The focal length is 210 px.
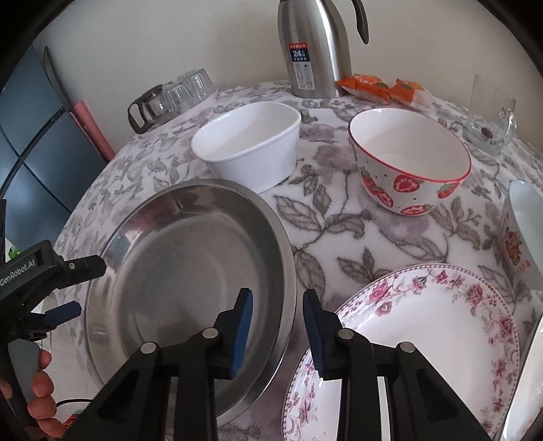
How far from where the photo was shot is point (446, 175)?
14.5 centimetres

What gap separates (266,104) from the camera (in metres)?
0.21

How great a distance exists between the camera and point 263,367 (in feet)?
0.33

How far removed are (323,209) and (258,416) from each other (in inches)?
7.01

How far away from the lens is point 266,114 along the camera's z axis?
214 millimetres

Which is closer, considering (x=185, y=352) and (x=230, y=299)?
(x=185, y=352)

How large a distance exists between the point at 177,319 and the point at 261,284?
8.3 cm

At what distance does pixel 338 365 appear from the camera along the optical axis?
0.208 feet

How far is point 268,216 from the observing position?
0.498 ft

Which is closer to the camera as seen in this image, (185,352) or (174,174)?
(185,352)

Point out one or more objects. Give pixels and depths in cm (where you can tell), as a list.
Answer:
- glass dish (491, 122)
- white bowl (251, 145)
- floral china plate (424, 339): 10.5 cm
- steel thermos jug (312, 47)
- large steel plate (190, 271): 18.3 cm
- strawberry bowl (407, 159): 19.1 cm

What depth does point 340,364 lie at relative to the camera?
0.210 ft

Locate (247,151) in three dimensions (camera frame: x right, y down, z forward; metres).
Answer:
(-0.022, -0.070, 0.155)

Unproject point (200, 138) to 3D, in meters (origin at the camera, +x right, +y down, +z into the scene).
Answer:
(-0.083, -0.111, 0.201)

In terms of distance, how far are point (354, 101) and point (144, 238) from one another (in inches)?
15.31

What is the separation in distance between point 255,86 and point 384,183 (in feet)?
1.58

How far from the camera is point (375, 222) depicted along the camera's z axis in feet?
0.54

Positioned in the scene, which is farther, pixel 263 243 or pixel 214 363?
pixel 263 243
